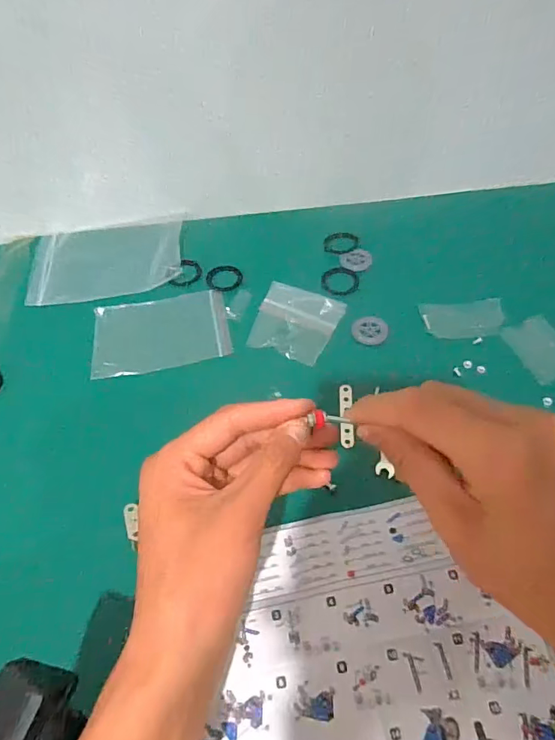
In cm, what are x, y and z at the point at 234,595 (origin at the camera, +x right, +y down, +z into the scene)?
(-2.0, 10.5, 21.5)

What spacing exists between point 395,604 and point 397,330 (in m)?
0.230

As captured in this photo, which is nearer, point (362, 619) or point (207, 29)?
point (362, 619)

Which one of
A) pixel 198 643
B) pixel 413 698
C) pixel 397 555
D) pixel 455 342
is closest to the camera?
pixel 198 643

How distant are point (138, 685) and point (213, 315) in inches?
12.48

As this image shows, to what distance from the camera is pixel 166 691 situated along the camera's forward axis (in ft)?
0.651

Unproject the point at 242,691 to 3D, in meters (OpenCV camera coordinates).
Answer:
(-0.021, 0.194, 0.279)

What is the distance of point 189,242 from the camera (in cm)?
50.7

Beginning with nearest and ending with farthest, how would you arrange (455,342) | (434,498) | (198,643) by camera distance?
(198,643)
(434,498)
(455,342)

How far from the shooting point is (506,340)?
0.416 m

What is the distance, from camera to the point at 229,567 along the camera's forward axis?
0.212m

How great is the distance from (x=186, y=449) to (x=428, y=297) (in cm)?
30.7

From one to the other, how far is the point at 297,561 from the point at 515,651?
0.143 metres

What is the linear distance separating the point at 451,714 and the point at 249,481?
191 millimetres

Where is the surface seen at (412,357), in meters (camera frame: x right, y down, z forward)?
(0.120, -0.012, 0.414)

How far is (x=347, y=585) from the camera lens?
0.307 meters

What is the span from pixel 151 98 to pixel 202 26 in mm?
86

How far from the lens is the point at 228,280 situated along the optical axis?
0.485 meters

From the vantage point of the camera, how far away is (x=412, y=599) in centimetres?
30.2

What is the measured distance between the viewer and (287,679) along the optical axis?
28.0 cm

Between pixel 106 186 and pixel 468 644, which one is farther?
pixel 106 186

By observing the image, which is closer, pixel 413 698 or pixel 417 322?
pixel 413 698

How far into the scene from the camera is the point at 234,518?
21.9 centimetres
